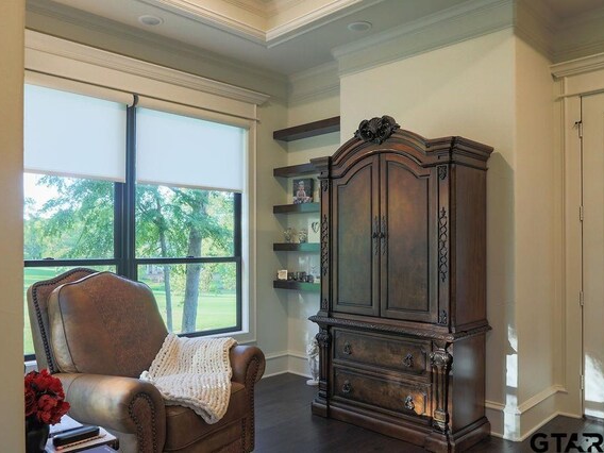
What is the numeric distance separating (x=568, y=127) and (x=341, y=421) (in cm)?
264

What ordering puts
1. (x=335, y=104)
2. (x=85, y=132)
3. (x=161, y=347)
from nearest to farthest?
(x=161, y=347)
(x=85, y=132)
(x=335, y=104)

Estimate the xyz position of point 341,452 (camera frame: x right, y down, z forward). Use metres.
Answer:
(0.24, 1.34, 2.99)

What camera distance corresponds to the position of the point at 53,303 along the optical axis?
103 inches

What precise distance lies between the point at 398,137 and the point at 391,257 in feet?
2.57

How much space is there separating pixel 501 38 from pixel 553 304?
1.89 m

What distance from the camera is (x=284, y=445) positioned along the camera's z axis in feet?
10.1

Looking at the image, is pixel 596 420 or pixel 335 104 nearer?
pixel 596 420

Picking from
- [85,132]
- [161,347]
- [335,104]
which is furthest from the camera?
[335,104]

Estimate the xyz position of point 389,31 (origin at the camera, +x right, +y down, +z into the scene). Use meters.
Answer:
(0.66, -1.47, 3.80)

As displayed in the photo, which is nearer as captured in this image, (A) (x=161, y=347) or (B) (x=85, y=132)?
(A) (x=161, y=347)

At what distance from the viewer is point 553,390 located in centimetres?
362

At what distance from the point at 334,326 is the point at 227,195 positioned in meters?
1.67

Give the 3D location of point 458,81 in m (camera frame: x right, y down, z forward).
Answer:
(1.08, -1.00, 3.50)

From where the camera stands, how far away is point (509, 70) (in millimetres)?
3236

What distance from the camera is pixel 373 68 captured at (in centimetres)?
399

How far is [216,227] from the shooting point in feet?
14.8

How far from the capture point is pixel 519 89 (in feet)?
10.7

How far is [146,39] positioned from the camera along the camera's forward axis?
391 cm

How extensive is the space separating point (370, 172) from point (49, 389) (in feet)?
7.77

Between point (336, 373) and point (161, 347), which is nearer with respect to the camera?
point (161, 347)

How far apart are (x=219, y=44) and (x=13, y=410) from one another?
354 cm

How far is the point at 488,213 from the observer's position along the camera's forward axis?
3362 millimetres
